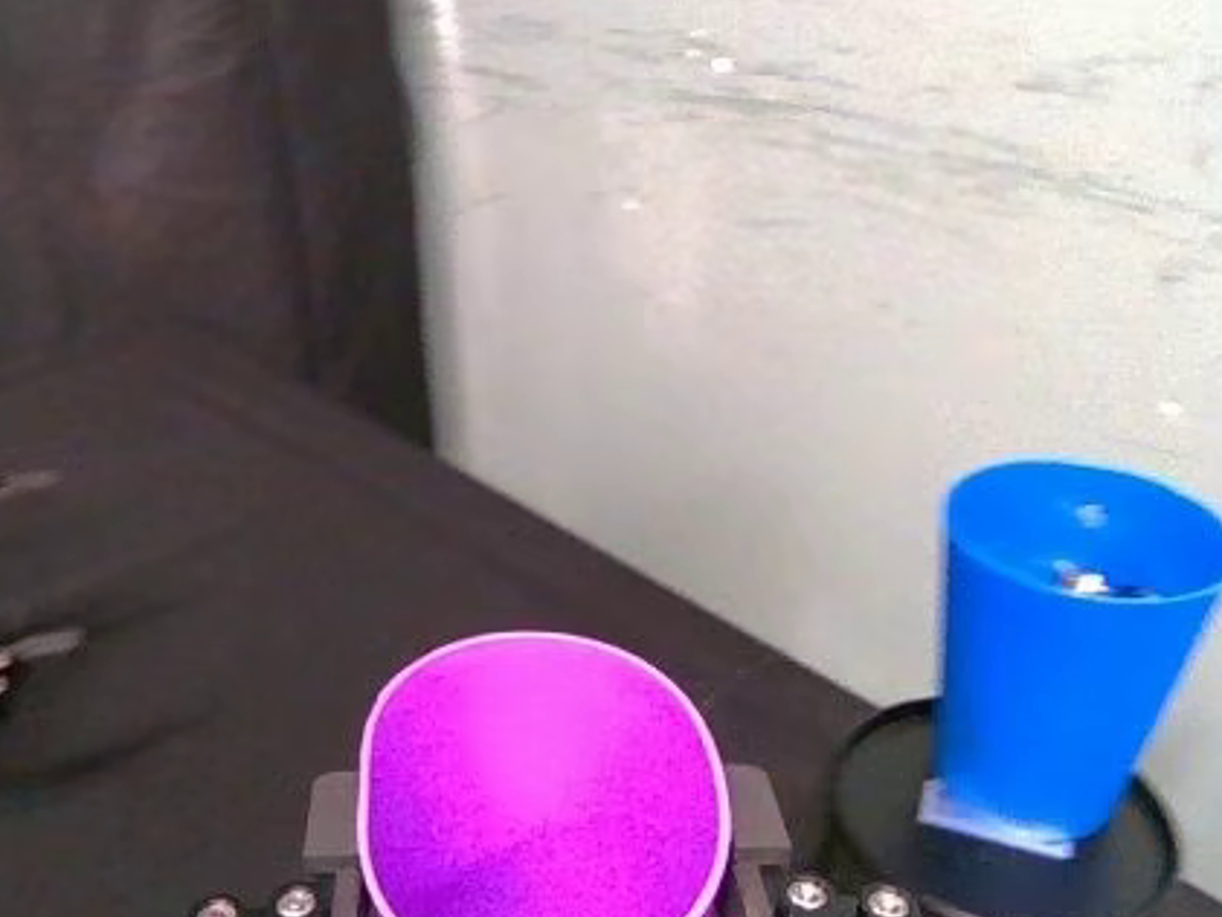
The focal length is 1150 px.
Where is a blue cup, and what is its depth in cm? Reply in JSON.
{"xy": [1028, 584], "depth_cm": 24.9}
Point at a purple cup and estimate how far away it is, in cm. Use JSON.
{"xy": [547, 796], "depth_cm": 17.3}
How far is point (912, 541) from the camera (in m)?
0.757
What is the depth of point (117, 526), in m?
0.627
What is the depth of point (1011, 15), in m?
0.591
